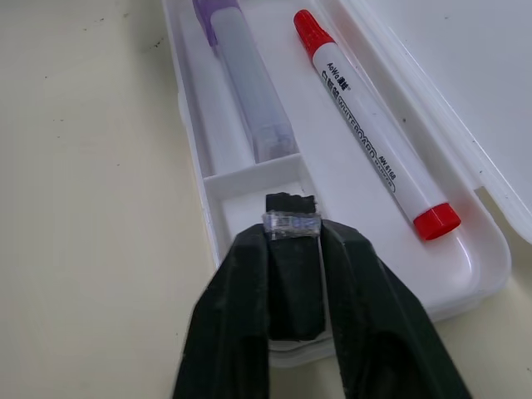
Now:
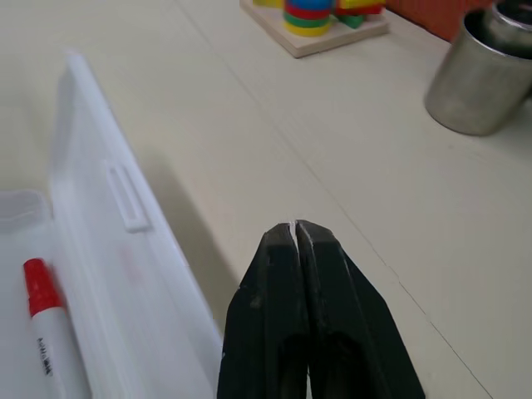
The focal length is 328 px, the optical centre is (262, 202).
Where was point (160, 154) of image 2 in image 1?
out of view
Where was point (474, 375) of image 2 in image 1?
out of view
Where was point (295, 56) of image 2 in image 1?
out of view
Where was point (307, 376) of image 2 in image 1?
on the gripper
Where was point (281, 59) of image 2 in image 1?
out of view
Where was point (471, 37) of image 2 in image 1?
out of view
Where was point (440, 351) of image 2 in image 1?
out of view
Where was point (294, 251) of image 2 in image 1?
on the gripper
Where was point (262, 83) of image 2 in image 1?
out of view
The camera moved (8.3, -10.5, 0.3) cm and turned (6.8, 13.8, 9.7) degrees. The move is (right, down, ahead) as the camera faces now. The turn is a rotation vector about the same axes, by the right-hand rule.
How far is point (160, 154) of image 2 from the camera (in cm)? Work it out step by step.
In image 1: out of view, so can't triangulate
Estimated depth ≈ 23.6 cm
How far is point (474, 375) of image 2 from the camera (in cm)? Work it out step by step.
In image 1: out of view, so can't triangulate
Estimated depth ≈ 16.9 cm
